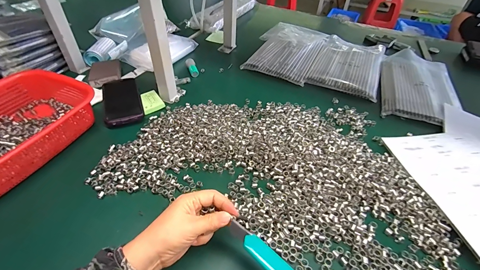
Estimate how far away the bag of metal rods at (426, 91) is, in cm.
67.9
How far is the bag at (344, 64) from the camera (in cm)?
75.4
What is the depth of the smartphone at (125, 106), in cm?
57.3
